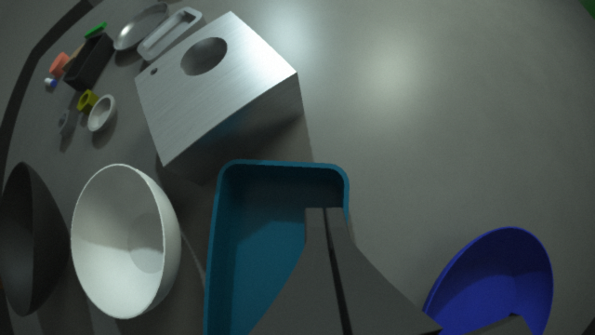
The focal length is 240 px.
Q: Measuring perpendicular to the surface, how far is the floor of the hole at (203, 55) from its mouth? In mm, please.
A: 23
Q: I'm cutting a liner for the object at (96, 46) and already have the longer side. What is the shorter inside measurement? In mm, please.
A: 55
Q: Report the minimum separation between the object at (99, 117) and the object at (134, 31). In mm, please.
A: 78
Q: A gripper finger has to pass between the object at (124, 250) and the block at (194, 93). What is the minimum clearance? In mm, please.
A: 17
